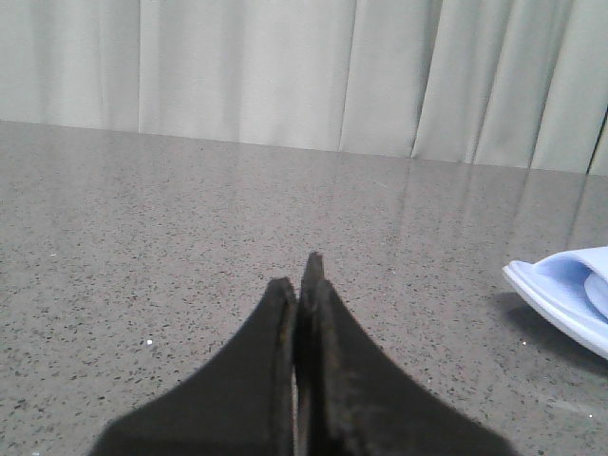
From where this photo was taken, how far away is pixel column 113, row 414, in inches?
8.3 inches
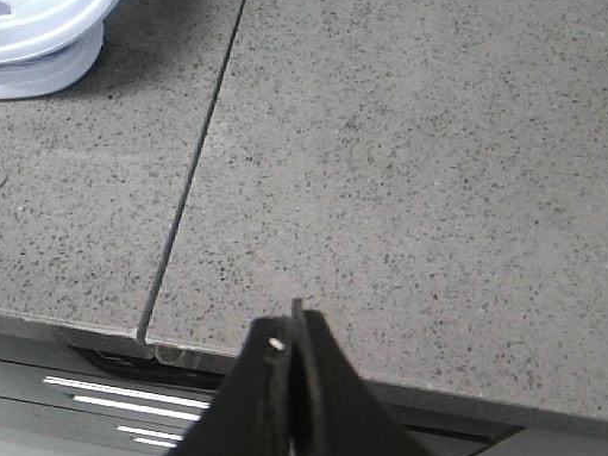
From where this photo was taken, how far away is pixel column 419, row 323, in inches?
11.3 inches
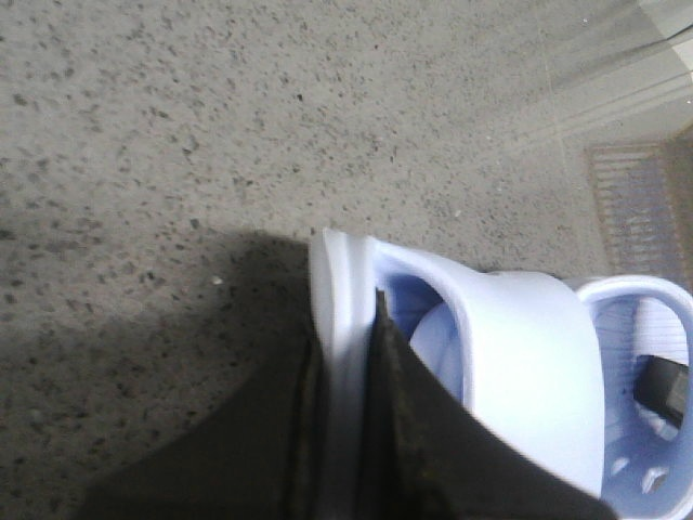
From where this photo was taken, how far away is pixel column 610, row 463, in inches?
10.4 inches
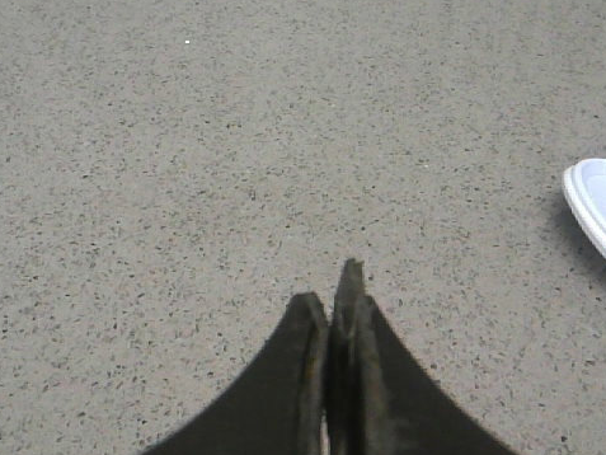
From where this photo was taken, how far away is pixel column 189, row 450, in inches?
2.7 inches
